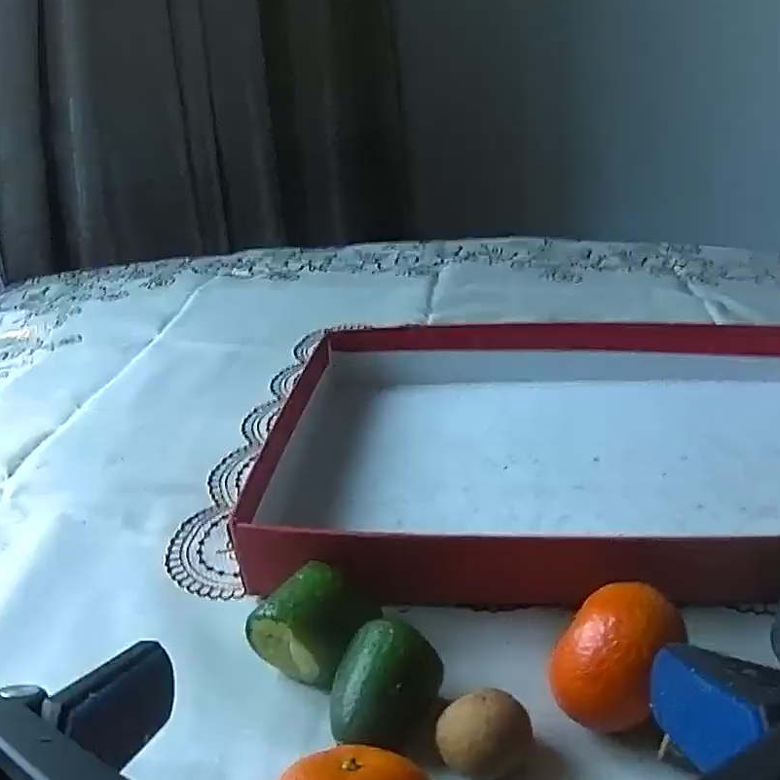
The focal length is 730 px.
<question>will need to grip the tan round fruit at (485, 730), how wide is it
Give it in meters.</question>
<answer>approx. 0.026 m</answer>
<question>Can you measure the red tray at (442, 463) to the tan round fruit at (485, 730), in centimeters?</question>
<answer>approx. 16.4 cm</answer>
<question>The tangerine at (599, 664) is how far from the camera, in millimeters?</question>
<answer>approx. 186 mm</answer>
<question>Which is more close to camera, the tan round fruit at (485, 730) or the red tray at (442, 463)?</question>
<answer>the tan round fruit</answer>
